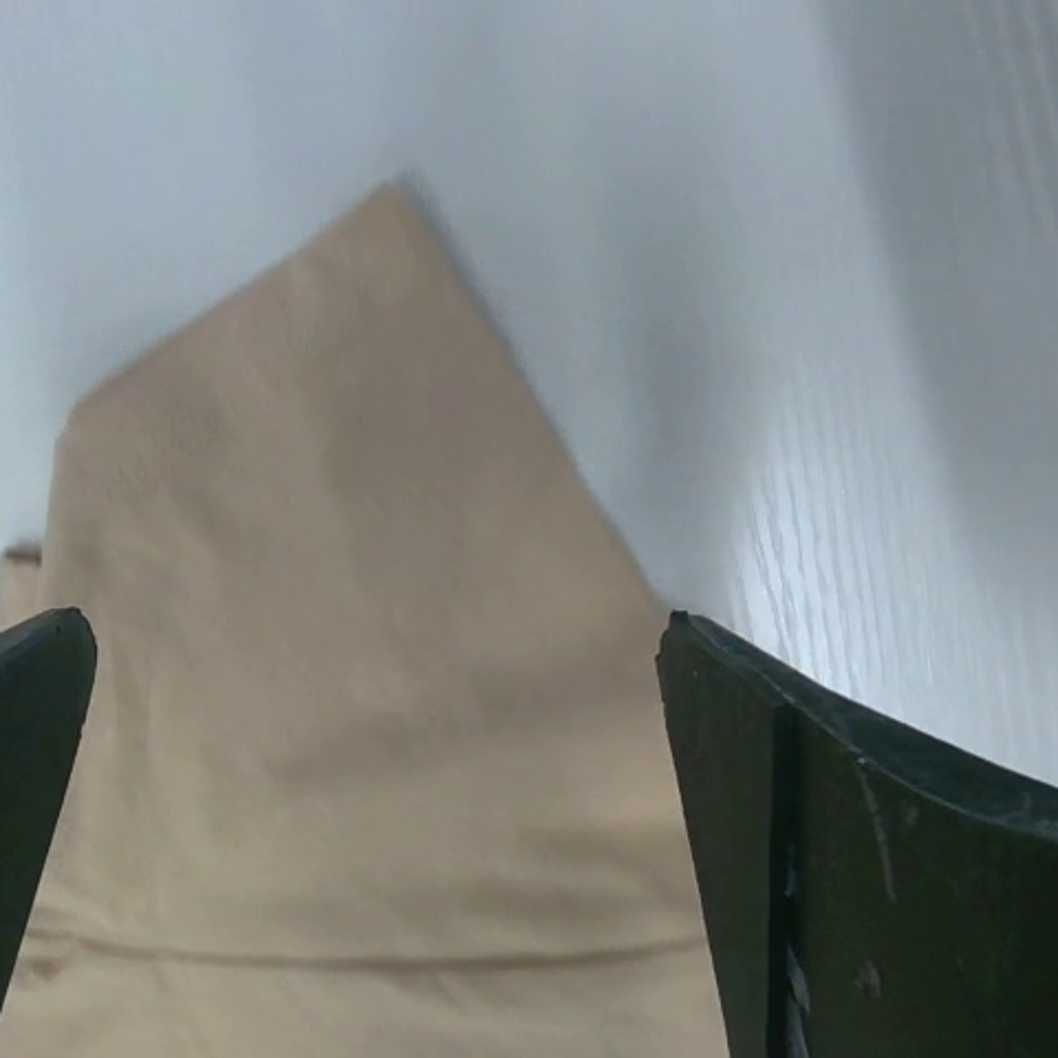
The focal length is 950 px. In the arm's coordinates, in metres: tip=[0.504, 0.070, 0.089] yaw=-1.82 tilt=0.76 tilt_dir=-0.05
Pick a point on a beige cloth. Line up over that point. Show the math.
Beige cloth: pixel (366, 869)
Going straight down, the gripper lands at: (434, 564)
Gap right in the picture ≈ -0.018 m
Gap up in the picture ≈ -0.077 m
Picture right, in the arm's axes = (cos(yaw), sin(yaw)) = (cos(-1.82), sin(-1.82)) = (-0.247, -0.969)
Picture up, in the arm's axes = (-sin(yaw), cos(yaw)) = (0.969, -0.247)
Move = gap right × picture right + gap up × picture up = -0.018 × (-0.247, -0.969) + (-0.077) × (0.969, -0.247) = (-0.070, 0.036) m
New position = tip + move = (0.504, 0.070) + (-0.070, 0.036) = (0.434, 0.106) m
Length of the move = √((-0.070)² + 0.036²) = 0.079 m
Already lined up (within 0.02 m)? 0.079 ≥ 0.02, so no
